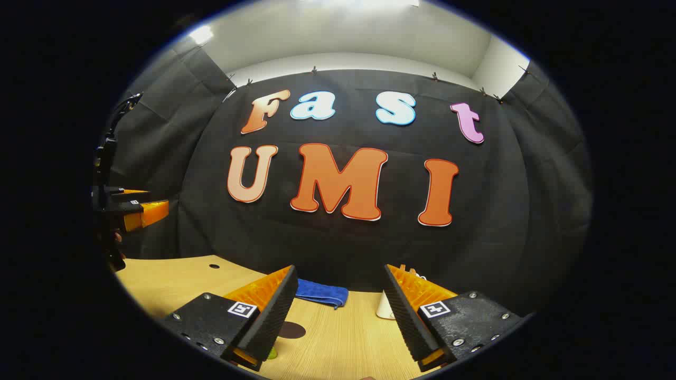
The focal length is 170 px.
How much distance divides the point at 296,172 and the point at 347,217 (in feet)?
0.93

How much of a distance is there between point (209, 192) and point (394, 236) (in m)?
0.91

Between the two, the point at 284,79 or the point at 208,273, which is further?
the point at 284,79

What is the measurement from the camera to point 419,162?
0.59 meters

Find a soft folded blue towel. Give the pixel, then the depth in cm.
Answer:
(321, 294), 49.8 cm

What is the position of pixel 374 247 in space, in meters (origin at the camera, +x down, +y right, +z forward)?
(0.217, 0.127, 0.580)

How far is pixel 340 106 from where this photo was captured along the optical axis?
0.70 metres

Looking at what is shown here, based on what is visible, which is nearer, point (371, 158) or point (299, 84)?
point (371, 158)

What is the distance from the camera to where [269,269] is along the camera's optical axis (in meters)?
0.63

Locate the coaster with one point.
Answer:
[291,330]

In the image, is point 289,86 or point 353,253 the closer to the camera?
point 353,253

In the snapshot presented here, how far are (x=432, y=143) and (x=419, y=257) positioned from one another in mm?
514

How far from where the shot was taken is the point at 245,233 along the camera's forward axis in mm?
649

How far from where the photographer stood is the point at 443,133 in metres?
0.60

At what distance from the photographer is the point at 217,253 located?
66.0cm

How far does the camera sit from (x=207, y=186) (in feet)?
2.34

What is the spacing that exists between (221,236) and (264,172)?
42.9 centimetres

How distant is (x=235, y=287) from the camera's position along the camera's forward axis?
1.436 feet

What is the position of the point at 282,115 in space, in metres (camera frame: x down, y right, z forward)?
(-0.457, -0.292, 0.740)
